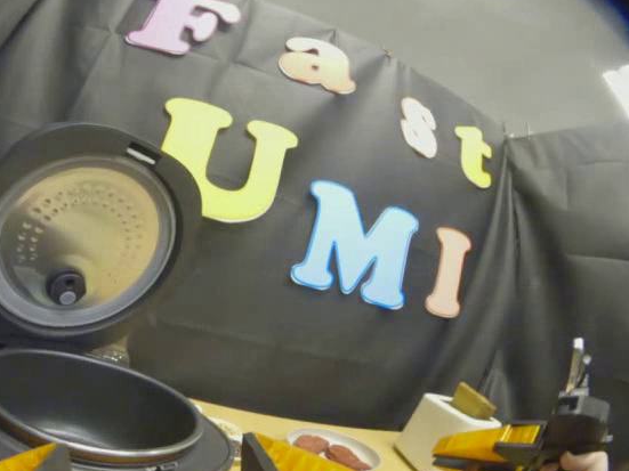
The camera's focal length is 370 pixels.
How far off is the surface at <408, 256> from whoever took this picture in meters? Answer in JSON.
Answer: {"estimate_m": 1.13}
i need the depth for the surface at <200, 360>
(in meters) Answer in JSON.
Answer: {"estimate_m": 0.79}
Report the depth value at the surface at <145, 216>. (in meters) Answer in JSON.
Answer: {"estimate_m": 0.35}
